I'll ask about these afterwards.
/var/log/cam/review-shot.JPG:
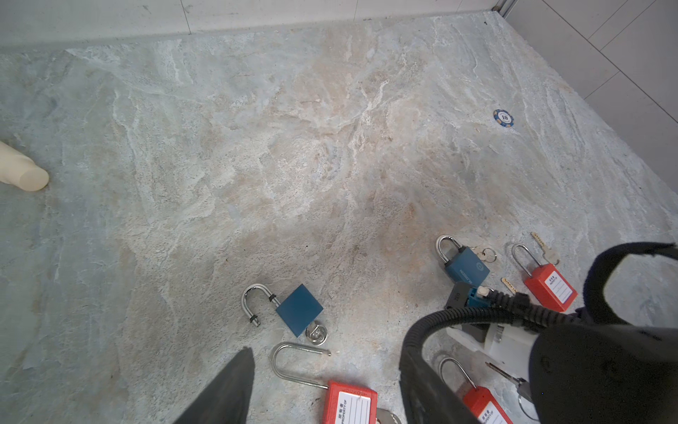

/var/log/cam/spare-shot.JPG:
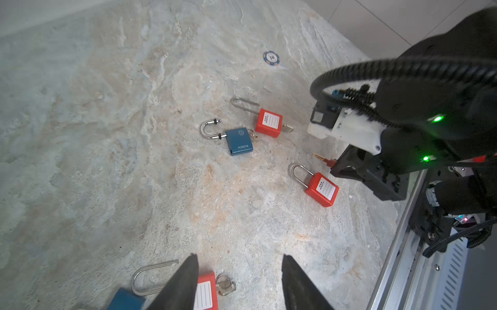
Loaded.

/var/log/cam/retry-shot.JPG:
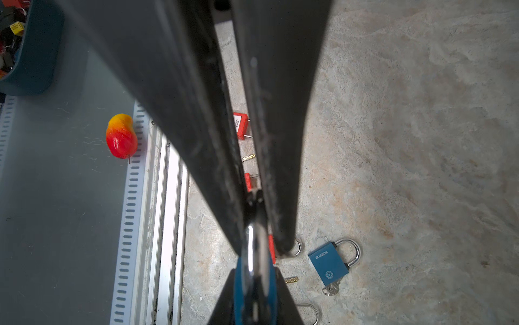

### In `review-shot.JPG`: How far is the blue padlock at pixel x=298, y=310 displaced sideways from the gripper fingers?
Left by 2.7 centimetres.

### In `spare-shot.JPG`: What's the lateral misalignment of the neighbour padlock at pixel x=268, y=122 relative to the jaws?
Right by 5.8 centimetres.

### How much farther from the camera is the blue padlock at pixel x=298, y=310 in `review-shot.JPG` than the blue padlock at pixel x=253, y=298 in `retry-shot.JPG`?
18.1 centimetres.

